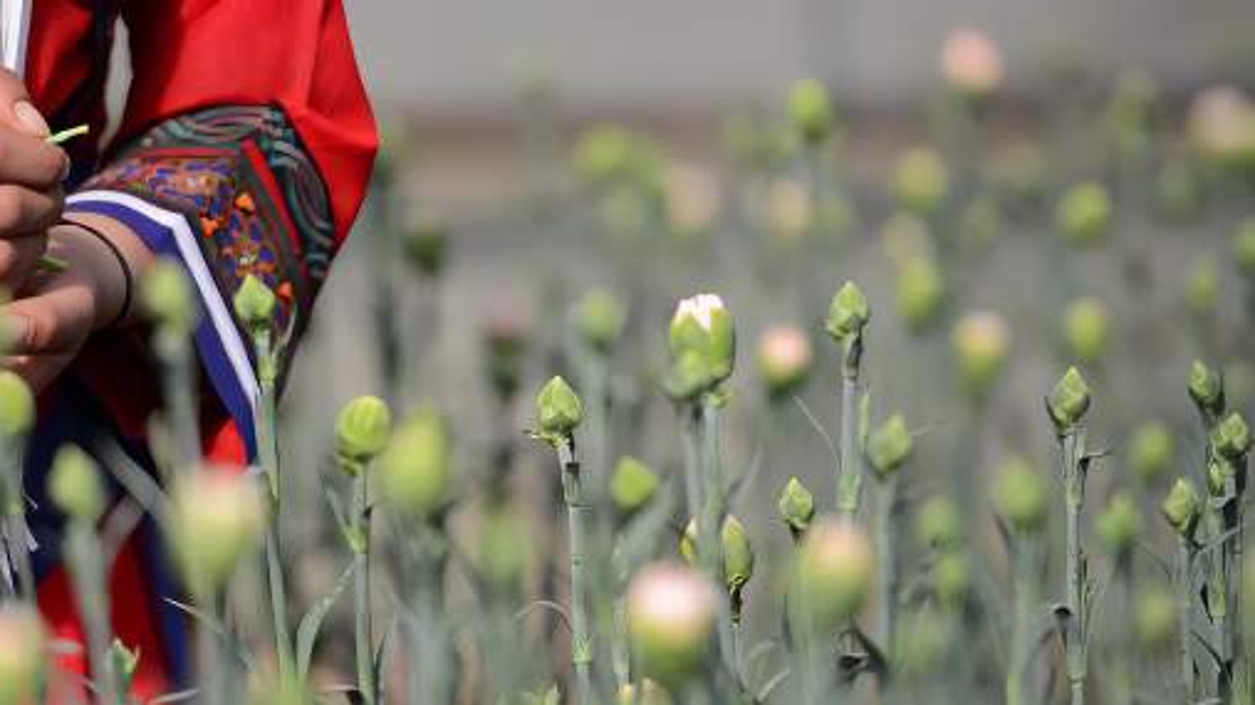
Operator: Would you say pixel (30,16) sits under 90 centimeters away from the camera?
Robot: No
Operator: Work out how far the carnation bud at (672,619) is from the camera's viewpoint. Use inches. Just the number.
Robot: 41.3
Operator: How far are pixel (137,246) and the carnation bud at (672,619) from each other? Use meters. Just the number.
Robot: 0.525
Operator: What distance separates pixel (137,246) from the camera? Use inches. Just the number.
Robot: 59.6
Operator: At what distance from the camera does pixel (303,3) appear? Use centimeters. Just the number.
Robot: 163.6
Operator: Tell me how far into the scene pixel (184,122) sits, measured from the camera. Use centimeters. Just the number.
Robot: 162.1
